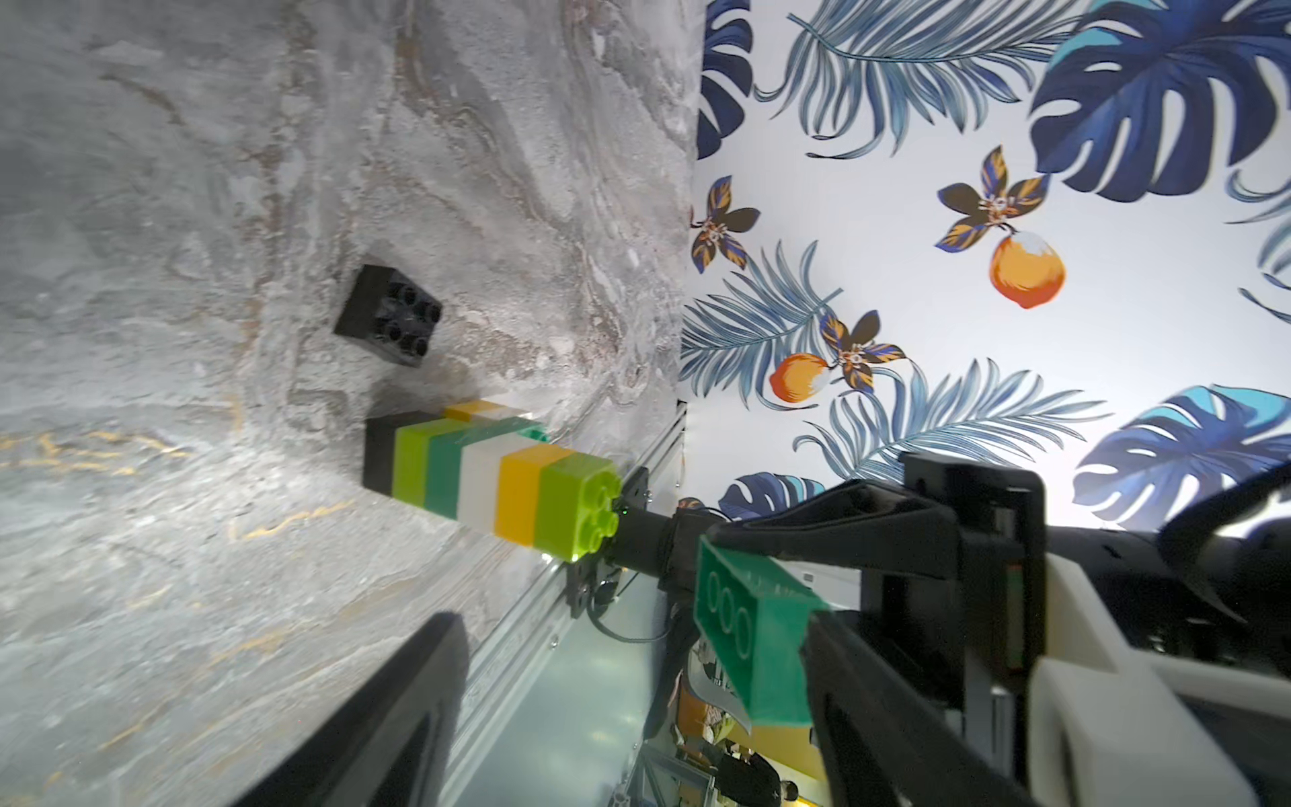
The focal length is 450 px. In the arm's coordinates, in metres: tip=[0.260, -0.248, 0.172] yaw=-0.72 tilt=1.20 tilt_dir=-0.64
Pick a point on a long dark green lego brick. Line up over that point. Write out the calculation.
Long dark green lego brick: at (446, 444)
Going straight down, the gripper lands at: (183, 473)
Offset right in the image ≈ 0.064 m
Offset up in the image ≈ -0.014 m (as if seen from straight overhead; perspective puts the point's pixel above the landing spot)
Image right, in the arm's axes = (cos(yaw), sin(yaw)) = (cos(-0.72), sin(-0.72)) = (0.752, -0.659)
Image up, in the arm's axes = (-sin(yaw), cos(yaw)) = (0.659, 0.752)
Move = offset right * image right + offset up * image up = 0.064 * (0.752, -0.659) + (-0.014) * (0.659, 0.752) = (0.039, -0.053) m
New position = tip + move = (0.260, -0.248) + (0.039, -0.053) = (0.299, -0.301) m
Distance to move = sqrt(0.039^2 + (-0.053)^2) = 0.066 m
Lined up already (within 0.02 m)? 0.066 >= 0.02, so no
